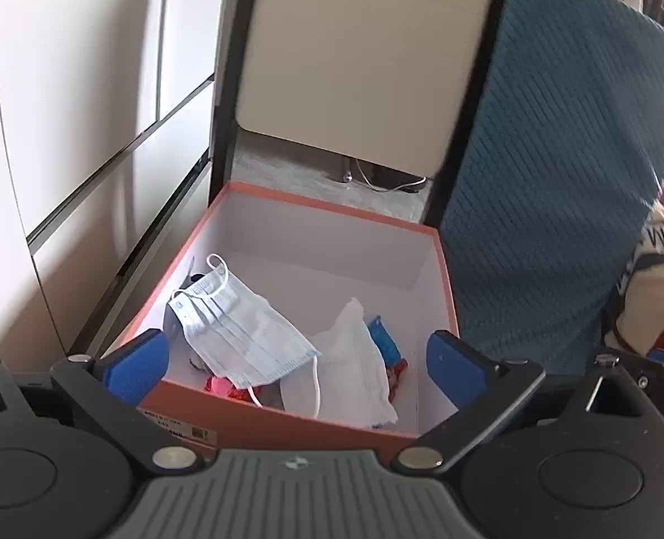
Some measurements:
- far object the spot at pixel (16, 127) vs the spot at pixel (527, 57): The spot at pixel (527, 57).
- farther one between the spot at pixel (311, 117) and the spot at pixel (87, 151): The spot at pixel (311, 117).
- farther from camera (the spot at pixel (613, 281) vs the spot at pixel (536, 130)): The spot at pixel (613, 281).
